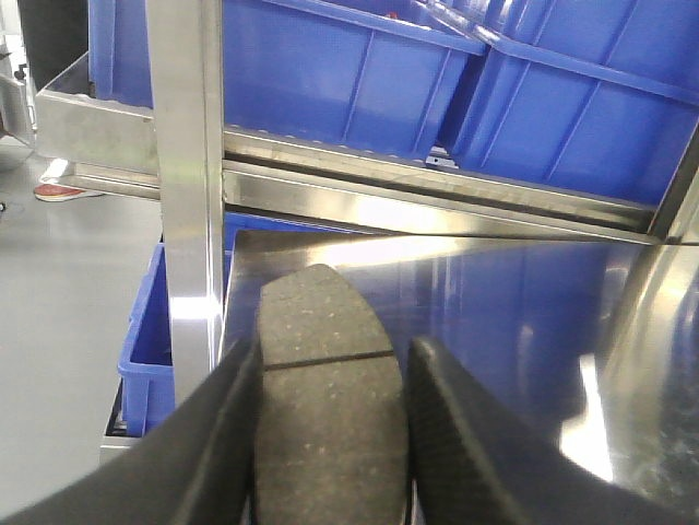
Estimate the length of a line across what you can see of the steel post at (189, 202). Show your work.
Actual size ≈ 6.4 cm
Edge pixels: (161, 203), (223, 202)
Size in the image = √((223 - 161)² + (203 - 202)²) = 62 px
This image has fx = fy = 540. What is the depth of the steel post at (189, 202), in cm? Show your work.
Depth = focal length × actual size / size in the image = 540 × 6.4 / 62 = 55.7 cm
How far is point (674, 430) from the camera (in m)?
0.413
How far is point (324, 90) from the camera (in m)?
0.684
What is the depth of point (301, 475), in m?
0.095
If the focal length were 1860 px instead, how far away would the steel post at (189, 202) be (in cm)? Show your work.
Depth = focal length × actual size / size in the image = 1860 × 6.4 / 62 = 192.0 cm
